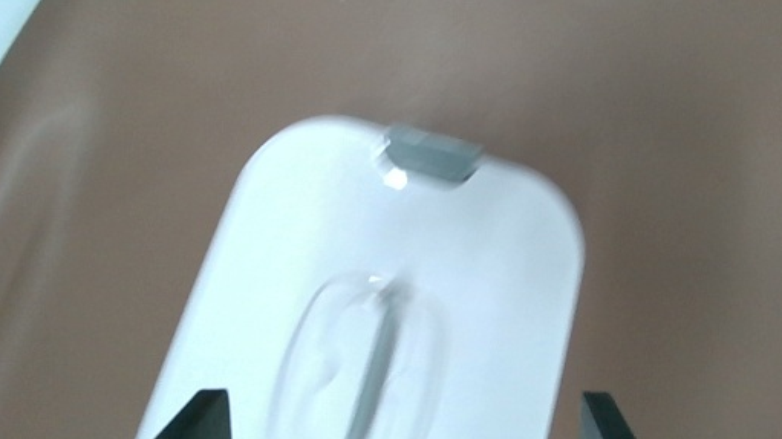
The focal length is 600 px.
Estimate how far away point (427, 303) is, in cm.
38.1
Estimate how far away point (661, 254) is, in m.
0.551
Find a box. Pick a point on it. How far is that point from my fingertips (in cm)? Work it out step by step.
Where the fingertips would meet: at (405, 425), depth ≈ 16.4 cm
Box: at (406, 227), depth ≈ 39.3 cm
Forward = object depth − fingertip depth = 39.3 − 16.4 = 22.9 cm
Right of the fingertips ≈ -1.4 cm
Down from the fingertips ≈ -4.5 cm
Straight-line distance = √(forward² + right² + down²) = √(22.9² + (-1.4)² + (-4.5)²) = 23.4 cm
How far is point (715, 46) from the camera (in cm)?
61.4
